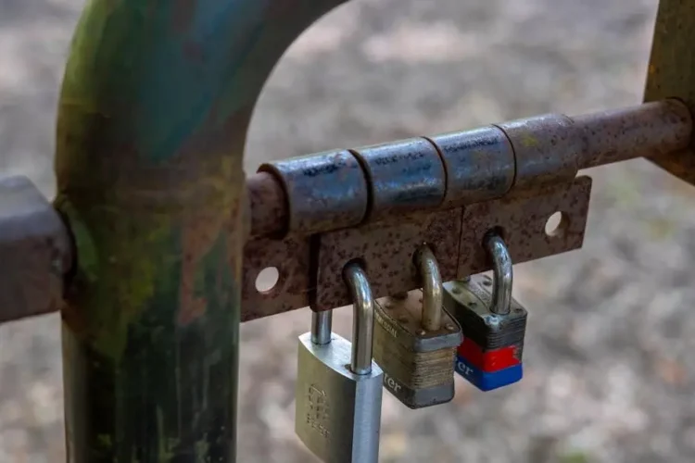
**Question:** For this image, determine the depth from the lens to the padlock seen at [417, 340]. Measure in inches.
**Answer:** approximately 26.5 in

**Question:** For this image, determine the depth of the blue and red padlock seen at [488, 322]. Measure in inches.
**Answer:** approximately 27.7 in

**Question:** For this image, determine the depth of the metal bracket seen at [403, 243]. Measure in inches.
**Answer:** approximately 25.2 in

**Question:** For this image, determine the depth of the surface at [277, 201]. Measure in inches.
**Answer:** approximately 22.8 in

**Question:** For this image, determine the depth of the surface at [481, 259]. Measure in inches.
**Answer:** approximately 26.4 in

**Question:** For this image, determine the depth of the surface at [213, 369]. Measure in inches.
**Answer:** approximately 21.6 in

